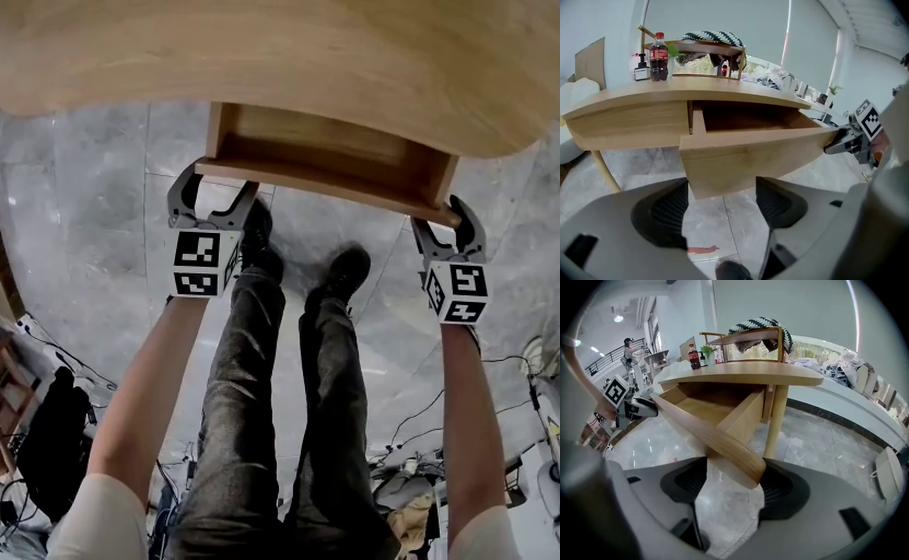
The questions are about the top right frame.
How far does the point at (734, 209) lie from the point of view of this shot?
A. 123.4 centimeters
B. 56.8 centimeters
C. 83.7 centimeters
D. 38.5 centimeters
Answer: D.
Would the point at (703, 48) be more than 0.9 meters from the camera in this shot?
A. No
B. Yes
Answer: A.
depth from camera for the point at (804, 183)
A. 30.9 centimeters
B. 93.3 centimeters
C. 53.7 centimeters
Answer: C.
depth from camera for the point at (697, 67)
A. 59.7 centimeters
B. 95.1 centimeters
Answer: B.
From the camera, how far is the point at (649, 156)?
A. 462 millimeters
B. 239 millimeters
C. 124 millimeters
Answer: A.
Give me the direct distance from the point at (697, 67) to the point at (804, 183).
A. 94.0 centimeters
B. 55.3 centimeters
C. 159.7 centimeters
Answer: C.
